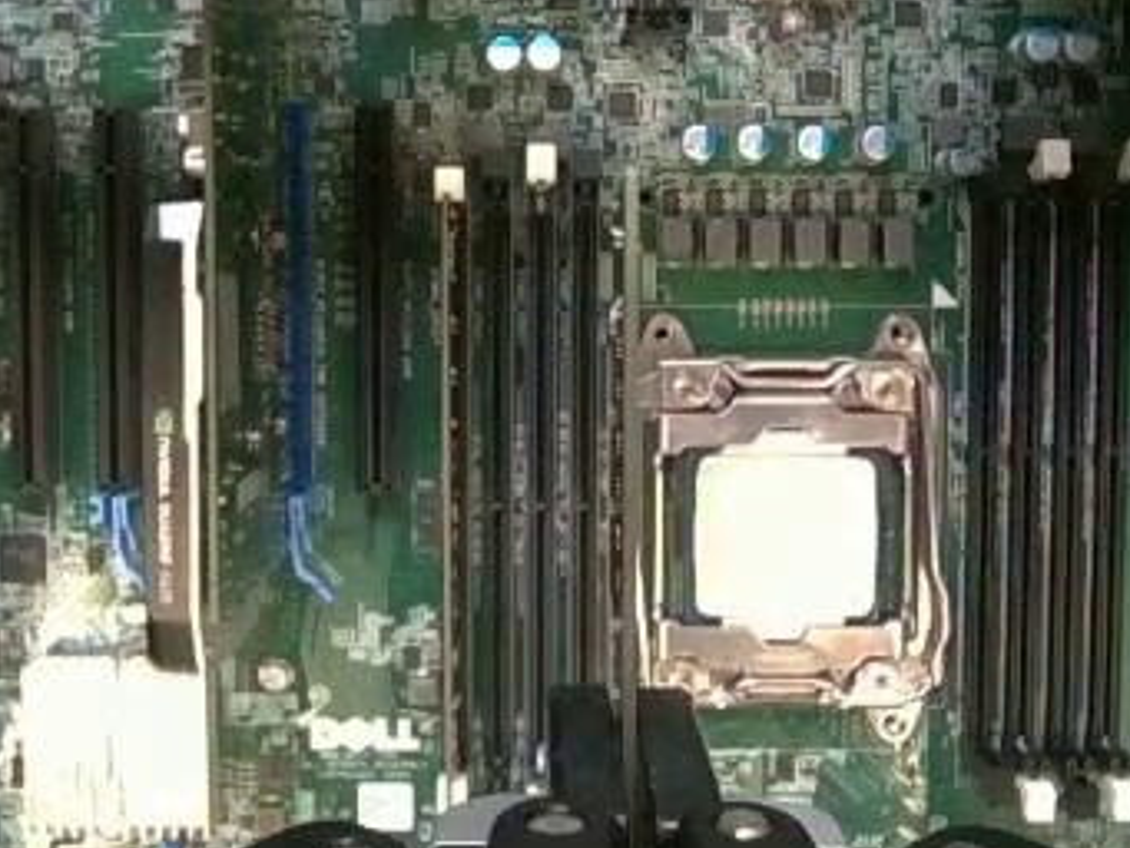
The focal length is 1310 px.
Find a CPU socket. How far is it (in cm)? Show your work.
Pixel: (793, 518)
Edge pixels: (790, 362), (790, 700)
Size in pixels = 700 − 362 = 338 px
Real size ≈ 8.0 cm
Distance = focal length × real size ÷ size in pixels = 1310 × 8.0 ÷ 338 = 31.0 cm
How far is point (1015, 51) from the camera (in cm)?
30.5
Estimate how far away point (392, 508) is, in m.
0.313
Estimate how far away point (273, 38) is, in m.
0.282
